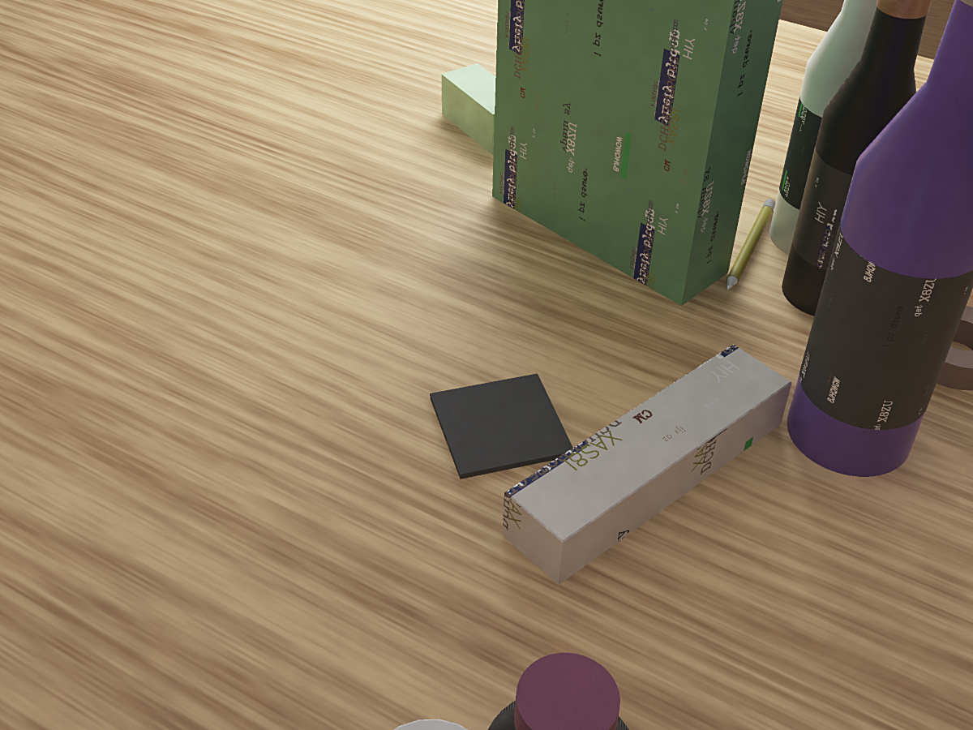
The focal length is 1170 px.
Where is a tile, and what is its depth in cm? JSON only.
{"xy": [499, 425], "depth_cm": 72.1}
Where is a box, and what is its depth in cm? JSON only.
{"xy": [642, 462], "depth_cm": 65.5}
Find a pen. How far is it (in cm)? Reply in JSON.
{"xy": [750, 243], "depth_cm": 86.0}
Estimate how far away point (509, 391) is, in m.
0.744
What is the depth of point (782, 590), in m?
0.639
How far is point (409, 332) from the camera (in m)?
0.791
